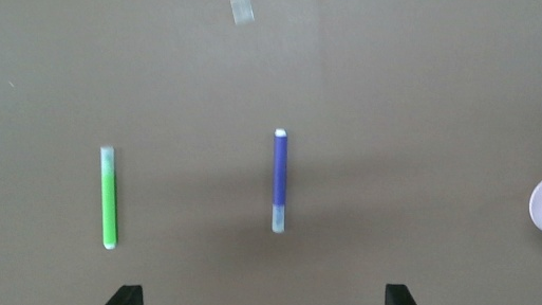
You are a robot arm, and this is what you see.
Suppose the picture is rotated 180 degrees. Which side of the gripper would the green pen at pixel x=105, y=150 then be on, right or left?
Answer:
right
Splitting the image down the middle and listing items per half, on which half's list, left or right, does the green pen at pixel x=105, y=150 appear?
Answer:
left
